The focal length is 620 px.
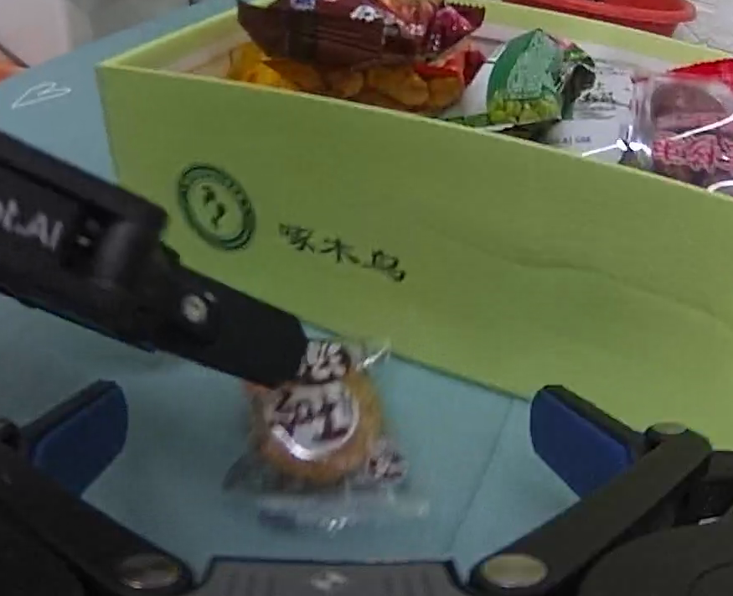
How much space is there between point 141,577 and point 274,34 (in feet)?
0.681

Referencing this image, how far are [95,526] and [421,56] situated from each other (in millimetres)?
197

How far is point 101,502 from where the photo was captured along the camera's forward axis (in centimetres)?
17.3

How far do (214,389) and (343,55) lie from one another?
0.125m

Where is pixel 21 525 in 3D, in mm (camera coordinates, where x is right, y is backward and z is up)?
(-41, -64, -29)

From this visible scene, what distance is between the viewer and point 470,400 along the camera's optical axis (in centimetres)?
20.9

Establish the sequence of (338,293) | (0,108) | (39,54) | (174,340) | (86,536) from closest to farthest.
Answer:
1. (86,536)
2. (174,340)
3. (338,293)
4. (0,108)
5. (39,54)

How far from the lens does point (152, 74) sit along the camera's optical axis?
7.75 inches

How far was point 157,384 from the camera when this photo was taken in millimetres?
211

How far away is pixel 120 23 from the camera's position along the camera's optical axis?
2.235ft

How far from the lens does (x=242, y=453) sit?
191 mm

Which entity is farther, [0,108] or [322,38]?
[0,108]

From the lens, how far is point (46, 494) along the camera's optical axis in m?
0.068

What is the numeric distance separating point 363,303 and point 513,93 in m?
0.092

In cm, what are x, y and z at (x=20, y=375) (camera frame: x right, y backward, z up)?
(-12.9, -20.9, -3.2)

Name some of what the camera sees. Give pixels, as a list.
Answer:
- cookie (315, 427)

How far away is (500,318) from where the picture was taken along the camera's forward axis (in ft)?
0.627

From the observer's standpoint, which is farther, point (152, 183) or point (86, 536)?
point (152, 183)
